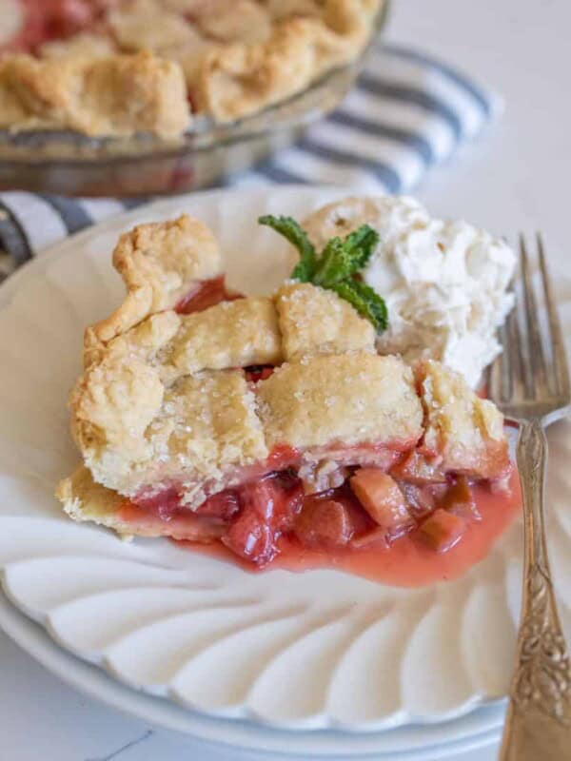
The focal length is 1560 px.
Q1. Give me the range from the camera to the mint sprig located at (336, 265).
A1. About 45.8 cm from the camera.

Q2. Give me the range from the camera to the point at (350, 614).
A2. About 41.0 cm from the camera.

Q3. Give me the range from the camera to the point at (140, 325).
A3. About 44.8 cm from the camera.

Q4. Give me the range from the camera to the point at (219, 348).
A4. About 44.5 cm from the camera.

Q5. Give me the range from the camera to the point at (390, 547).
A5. About 43.2 cm from the camera.

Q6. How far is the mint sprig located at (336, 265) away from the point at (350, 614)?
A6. Close to 10.7 cm.

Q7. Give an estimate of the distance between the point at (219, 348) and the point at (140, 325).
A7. The distance is about 2.4 cm.

